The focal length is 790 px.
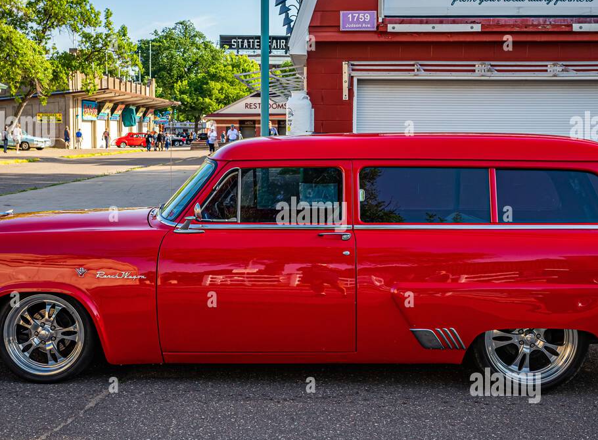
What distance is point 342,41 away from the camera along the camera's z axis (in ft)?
37.2

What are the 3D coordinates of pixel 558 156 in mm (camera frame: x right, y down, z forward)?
(1718, -418, 5220)

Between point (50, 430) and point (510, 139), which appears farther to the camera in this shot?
point (510, 139)

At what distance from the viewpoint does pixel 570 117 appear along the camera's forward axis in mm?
11563

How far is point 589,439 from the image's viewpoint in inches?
171

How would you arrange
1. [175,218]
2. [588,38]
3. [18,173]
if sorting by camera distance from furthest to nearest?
[18,173]
[588,38]
[175,218]

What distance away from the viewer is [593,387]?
532cm

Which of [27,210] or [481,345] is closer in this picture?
[481,345]

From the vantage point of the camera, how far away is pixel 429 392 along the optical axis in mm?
5160

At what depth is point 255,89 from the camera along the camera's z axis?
62.7 ft

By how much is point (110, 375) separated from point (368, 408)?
6.06 feet

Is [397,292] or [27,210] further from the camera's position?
[27,210]

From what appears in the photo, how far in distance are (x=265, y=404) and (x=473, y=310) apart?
4.75ft

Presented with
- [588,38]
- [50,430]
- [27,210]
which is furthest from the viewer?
[27,210]

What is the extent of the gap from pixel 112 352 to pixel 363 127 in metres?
7.30

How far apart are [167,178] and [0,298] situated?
754 inches

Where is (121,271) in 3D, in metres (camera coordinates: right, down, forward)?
(-1.13, 0.33, 5.05)

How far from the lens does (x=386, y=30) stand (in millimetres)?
11269

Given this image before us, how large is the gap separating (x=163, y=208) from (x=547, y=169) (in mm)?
2642

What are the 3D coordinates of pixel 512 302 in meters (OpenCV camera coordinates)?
(1.36, 0.52, 4.99)

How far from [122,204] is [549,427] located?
41.1 ft

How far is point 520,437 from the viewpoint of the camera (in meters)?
4.37

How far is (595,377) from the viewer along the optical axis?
5543 millimetres
